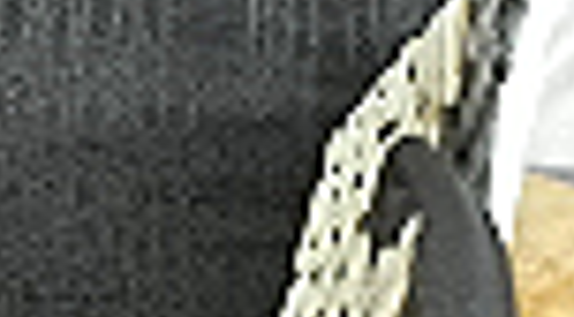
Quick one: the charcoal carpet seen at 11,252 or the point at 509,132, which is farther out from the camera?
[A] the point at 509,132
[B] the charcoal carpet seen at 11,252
B
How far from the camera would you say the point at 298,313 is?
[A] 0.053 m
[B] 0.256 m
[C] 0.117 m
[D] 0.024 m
B
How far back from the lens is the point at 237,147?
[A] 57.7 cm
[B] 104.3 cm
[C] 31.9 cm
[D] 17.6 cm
C
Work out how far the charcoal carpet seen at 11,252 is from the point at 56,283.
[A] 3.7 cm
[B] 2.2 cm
B
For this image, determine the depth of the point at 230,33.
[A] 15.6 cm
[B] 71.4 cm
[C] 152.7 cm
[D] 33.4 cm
D
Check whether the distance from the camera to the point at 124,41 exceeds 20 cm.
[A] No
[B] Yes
B
